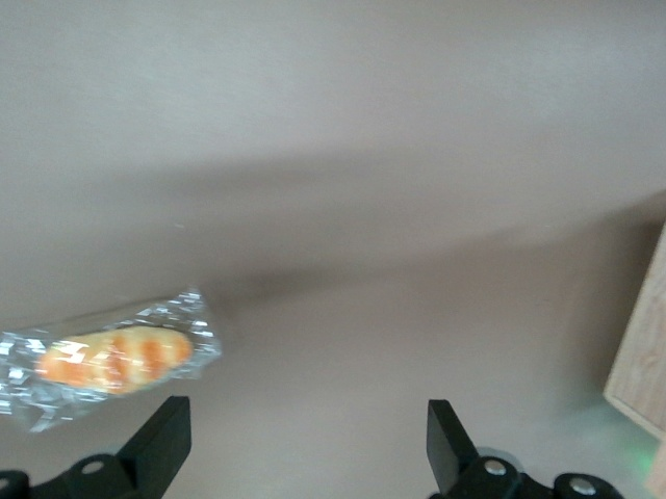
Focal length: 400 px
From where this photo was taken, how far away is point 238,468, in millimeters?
489
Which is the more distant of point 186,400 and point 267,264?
point 267,264
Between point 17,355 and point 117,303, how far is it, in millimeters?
101
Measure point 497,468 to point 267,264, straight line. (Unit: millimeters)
343
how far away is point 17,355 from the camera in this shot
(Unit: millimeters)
380
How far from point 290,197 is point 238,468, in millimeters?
337
